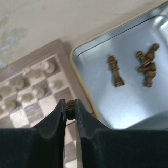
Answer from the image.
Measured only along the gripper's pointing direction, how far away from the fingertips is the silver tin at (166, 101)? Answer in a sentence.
The forward offset of the silver tin at (166, 101) from the gripper's fingertips along the gripper's axis is 58 mm.

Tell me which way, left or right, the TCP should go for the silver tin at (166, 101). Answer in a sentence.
To bring the tool in line with the silver tin at (166, 101), nudge it right.

